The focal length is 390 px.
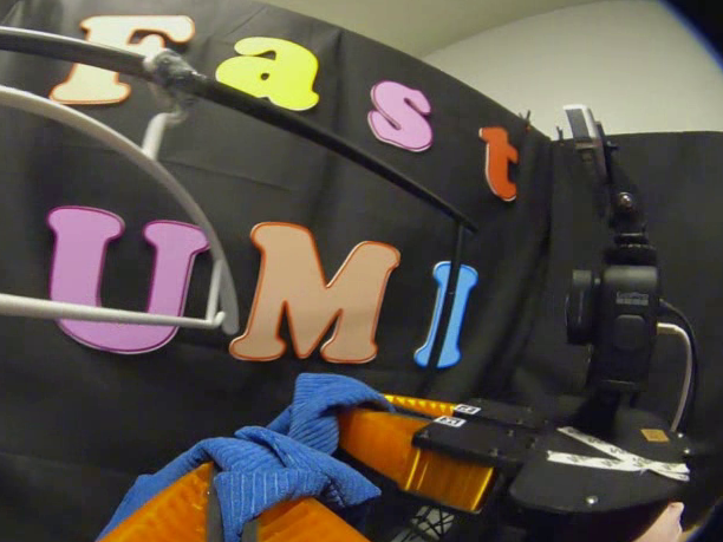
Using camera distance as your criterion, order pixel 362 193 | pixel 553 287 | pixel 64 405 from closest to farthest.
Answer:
1. pixel 64 405
2. pixel 362 193
3. pixel 553 287

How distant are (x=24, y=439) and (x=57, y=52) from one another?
2.494 ft

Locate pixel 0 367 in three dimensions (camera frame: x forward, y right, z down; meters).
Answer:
(0.425, -0.632, 0.200)

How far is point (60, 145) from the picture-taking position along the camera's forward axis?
1.655 ft

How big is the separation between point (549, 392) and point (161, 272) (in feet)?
3.32

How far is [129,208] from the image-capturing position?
56.4cm

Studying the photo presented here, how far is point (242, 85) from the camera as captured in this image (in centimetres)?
66.8

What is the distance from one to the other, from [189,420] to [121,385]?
0.15 metres

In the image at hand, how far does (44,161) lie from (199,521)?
741 mm

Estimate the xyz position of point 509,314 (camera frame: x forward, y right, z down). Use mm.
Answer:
(948, 402, 119)

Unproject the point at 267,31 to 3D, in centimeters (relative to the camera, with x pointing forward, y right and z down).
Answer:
(71.3, -15.9, -64.9)

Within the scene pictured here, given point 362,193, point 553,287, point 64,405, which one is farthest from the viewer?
point 553,287

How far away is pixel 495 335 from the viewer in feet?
3.02

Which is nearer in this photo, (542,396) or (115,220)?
(115,220)

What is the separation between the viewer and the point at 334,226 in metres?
0.73

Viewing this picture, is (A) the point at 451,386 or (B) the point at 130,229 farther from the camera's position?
(A) the point at 451,386

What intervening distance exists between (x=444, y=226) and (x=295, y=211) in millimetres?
362

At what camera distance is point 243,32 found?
68.8cm

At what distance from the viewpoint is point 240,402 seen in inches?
25.39

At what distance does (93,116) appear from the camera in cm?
53.5

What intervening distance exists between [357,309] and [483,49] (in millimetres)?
1716

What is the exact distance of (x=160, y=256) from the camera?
1.902 feet

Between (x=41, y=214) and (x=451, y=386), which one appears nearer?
(x=41, y=214)
